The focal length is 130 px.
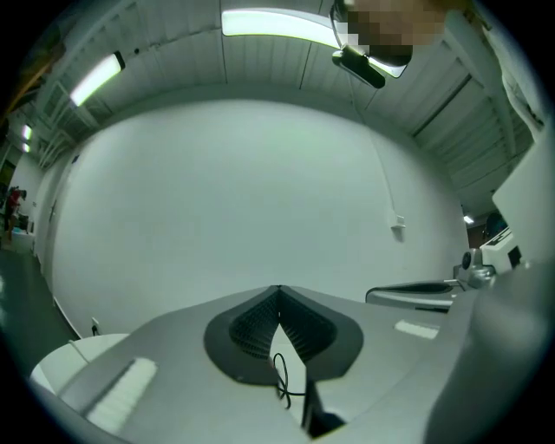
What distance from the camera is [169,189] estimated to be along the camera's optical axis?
1.760 ft

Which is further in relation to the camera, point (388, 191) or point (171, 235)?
point (388, 191)

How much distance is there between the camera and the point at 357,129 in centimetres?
80.6

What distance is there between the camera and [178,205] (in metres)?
0.519

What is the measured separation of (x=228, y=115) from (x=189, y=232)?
802mm

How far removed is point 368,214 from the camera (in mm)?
590

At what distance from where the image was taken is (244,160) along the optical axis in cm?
61.1

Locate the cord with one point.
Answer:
(282, 390)

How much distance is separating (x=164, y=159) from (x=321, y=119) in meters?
1.074

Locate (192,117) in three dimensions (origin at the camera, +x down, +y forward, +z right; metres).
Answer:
(-0.757, 0.704, -0.625)

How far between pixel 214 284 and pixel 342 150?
0.974m

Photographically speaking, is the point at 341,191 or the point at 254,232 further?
the point at 341,191

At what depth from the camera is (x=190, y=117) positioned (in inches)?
27.73

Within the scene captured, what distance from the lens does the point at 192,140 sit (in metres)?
0.636

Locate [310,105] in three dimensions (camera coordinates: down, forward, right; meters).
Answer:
(-0.934, 0.837, 0.262)

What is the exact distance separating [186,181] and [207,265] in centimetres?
42.1

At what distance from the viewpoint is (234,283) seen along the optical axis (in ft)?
1.489

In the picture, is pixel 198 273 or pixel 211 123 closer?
pixel 198 273
